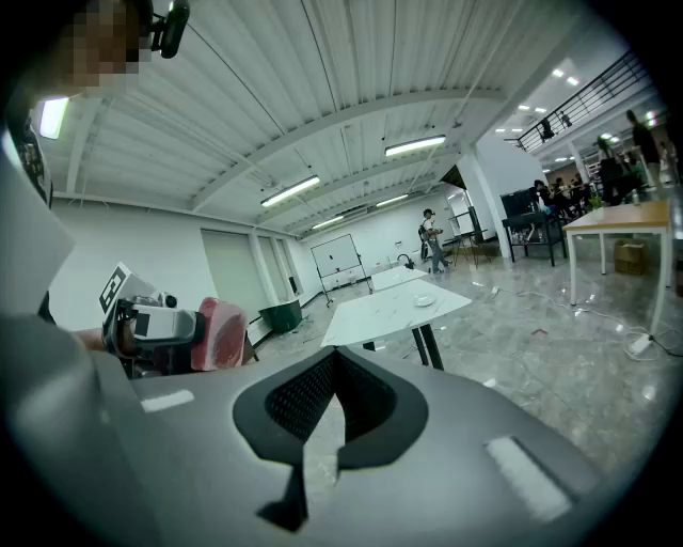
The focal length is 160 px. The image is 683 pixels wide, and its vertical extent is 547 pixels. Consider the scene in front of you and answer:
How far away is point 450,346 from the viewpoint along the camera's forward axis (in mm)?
1312

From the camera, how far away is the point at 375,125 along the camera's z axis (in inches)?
80.82

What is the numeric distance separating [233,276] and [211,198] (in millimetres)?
1742

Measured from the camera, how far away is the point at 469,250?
4.047 metres

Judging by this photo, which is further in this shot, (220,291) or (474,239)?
(474,239)

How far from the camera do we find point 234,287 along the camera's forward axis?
3145 mm

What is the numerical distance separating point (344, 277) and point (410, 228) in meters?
2.651

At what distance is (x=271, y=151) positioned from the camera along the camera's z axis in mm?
1800

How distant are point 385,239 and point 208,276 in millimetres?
4700

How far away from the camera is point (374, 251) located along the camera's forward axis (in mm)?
5040

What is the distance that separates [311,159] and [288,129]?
0.885 metres

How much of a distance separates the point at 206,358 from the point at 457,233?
4590mm

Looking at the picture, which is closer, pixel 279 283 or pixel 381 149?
pixel 381 149

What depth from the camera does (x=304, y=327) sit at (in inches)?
134.97

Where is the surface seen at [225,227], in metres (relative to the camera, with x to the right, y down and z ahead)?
(-2.602, -0.955, 3.179)

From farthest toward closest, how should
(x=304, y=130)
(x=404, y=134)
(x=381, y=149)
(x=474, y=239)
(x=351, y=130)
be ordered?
(x=474, y=239)
(x=381, y=149)
(x=404, y=134)
(x=351, y=130)
(x=304, y=130)

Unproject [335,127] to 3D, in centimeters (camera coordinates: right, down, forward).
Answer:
(-5.6, -183.0, 170.2)

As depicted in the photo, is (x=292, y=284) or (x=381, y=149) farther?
(x=292, y=284)

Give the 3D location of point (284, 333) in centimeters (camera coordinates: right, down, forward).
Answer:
(-124.9, 146.1, 338.8)

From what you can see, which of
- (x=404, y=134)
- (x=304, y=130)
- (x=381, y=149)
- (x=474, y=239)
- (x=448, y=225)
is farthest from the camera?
(x=448, y=225)

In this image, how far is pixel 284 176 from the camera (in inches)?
109.97

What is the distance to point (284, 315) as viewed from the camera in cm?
345.7

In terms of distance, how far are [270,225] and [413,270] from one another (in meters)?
4.221
